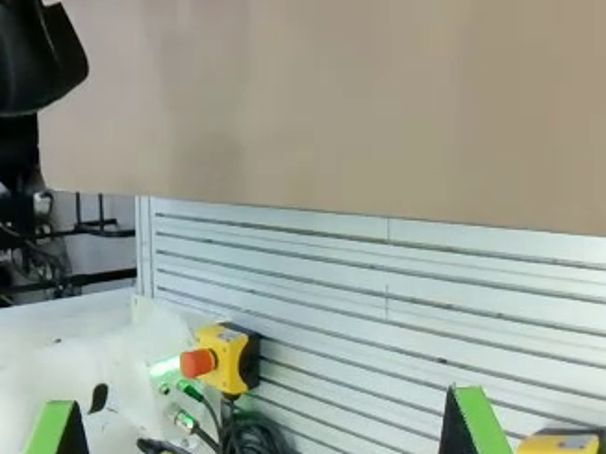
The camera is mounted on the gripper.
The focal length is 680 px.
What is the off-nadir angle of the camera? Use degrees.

45°

